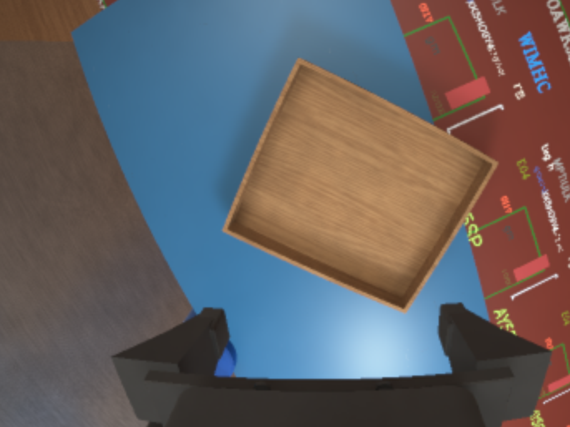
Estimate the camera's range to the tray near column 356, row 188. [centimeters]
41.1 cm from the camera.
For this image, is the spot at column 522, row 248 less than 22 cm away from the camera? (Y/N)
N
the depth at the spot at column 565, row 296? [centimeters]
Roughly 41.5 cm from the viewpoint.
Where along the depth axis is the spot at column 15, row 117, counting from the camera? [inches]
25.1 in, roughly.
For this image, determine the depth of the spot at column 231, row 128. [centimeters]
I'd say 41.6 cm.
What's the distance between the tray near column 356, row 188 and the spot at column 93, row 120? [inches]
28.2 in or so.
